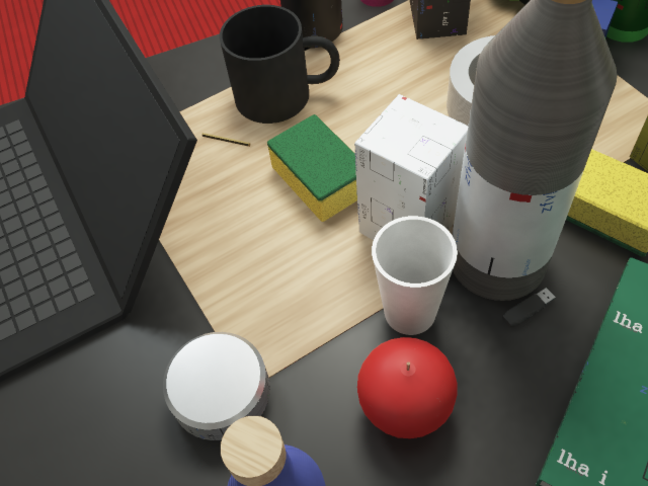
Between the box at (408, 166) and the mug at (274, 76), the one that comes first in depth is the box.
By my estimate, the can at (216, 384) is 22.3 inches from the camera.
The camera is separated from the point at (643, 471) by 20.7 inches.
Of the point at (621, 172) and the point at (343, 461), the more remote from the camera is the point at (621, 172).
In camera coordinates, the USB stick at (528, 308) has a depth of 24.3 inches.
The estimated depth of the point at (193, 342) from the camera is 23.2 inches.
